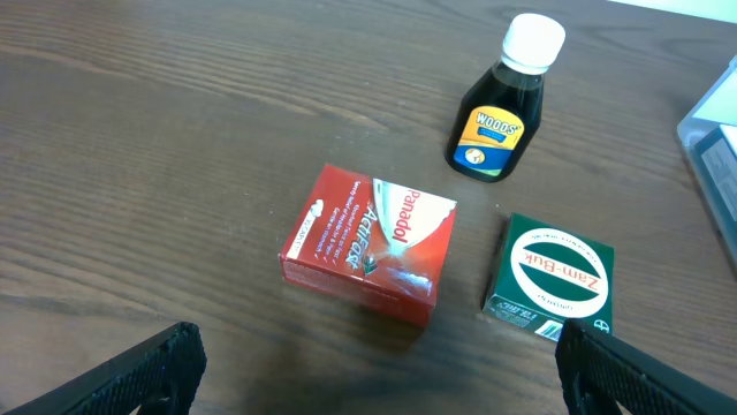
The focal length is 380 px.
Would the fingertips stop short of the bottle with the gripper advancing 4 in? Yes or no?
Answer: yes
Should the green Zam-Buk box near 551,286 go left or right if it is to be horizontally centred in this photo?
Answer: left
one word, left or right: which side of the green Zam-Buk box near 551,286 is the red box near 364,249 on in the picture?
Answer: left
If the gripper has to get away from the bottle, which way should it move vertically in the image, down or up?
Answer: down
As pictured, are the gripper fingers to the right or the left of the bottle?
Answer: left
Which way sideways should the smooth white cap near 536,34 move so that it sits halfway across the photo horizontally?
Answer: left
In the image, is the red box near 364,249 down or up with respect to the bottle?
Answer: down
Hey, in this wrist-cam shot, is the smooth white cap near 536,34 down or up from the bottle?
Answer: up
